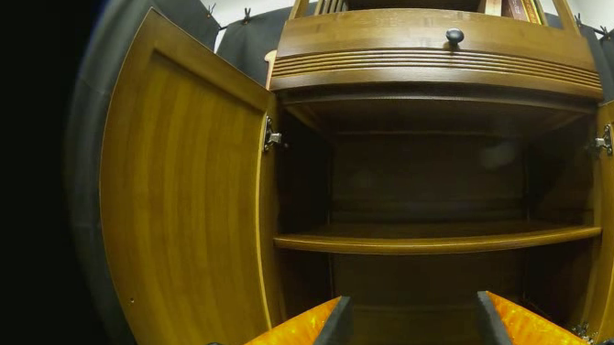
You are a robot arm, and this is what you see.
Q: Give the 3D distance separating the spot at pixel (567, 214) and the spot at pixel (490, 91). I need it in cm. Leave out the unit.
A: 30.4
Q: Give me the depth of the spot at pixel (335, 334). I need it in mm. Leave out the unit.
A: 107
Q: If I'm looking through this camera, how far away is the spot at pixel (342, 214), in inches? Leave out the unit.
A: 24.8
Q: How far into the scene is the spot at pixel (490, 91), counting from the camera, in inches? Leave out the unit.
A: 12.9
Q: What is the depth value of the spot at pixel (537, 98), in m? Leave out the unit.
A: 0.308
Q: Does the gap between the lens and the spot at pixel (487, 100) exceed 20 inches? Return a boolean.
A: False
